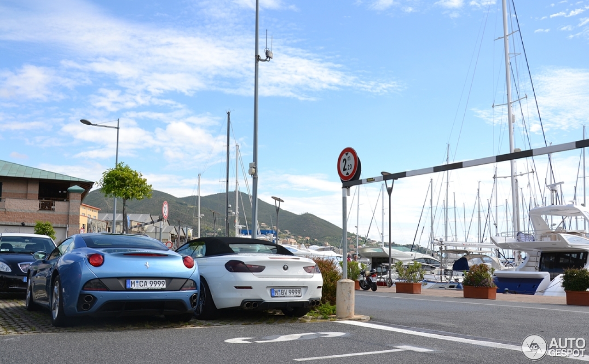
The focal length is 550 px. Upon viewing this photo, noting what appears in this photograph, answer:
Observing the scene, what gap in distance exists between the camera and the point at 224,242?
9328 mm

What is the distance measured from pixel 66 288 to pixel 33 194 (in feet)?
130

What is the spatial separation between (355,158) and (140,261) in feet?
13.9

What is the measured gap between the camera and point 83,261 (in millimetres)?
7430

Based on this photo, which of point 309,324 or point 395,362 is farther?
point 309,324

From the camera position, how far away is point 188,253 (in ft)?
32.2

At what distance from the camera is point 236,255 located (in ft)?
28.5

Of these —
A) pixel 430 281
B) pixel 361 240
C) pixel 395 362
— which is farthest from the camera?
pixel 361 240

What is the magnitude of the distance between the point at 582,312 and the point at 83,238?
10.9m

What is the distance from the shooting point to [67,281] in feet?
24.3

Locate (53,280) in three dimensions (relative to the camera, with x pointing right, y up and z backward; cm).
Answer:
(-356, -146, -804)

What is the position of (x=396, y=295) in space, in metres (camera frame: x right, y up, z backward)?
(3.65, -4.07, -19.55)

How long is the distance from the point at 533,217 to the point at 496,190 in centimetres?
2232

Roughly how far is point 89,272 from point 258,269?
2464 millimetres

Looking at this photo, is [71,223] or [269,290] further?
[71,223]

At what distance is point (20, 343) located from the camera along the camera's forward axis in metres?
6.32

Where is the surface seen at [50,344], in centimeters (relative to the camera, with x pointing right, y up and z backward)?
(-280, -187, -625)

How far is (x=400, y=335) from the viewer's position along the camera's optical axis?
7.46m

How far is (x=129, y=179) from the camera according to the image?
28.5 meters

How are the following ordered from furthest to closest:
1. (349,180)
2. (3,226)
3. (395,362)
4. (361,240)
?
1. (361,240)
2. (3,226)
3. (349,180)
4. (395,362)

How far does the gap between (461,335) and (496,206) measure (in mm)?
48970

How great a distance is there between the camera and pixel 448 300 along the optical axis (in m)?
16.5

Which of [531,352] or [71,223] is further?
[71,223]
